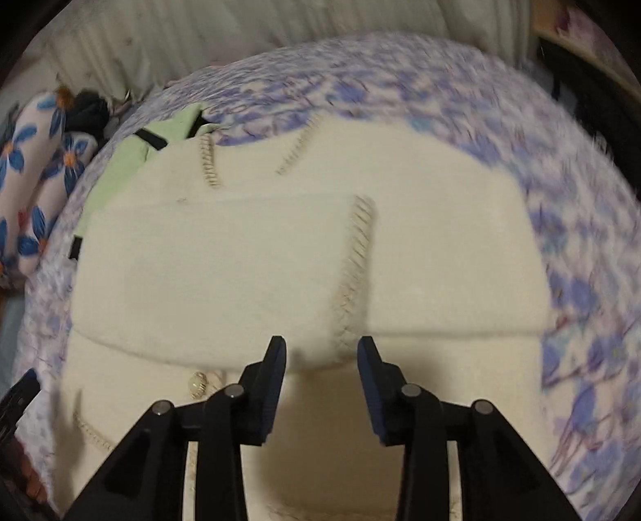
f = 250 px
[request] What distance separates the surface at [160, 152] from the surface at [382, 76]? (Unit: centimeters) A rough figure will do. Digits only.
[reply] 44
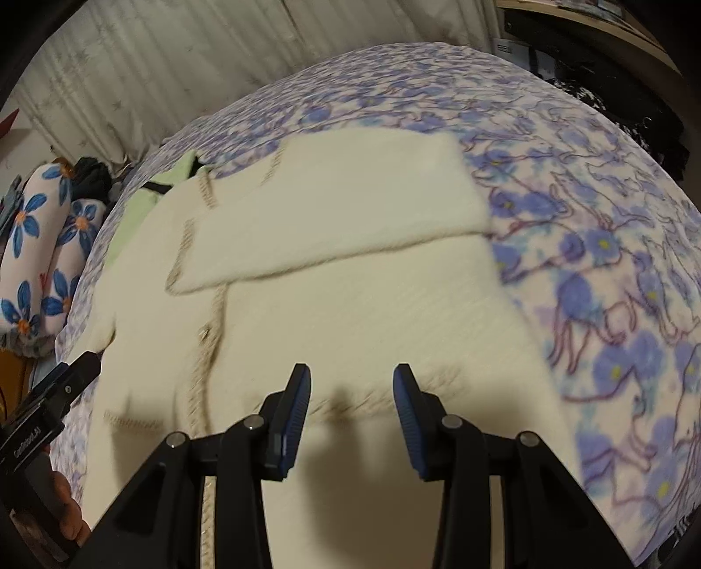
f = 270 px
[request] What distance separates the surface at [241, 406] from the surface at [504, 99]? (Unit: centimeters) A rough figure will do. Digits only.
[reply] 60
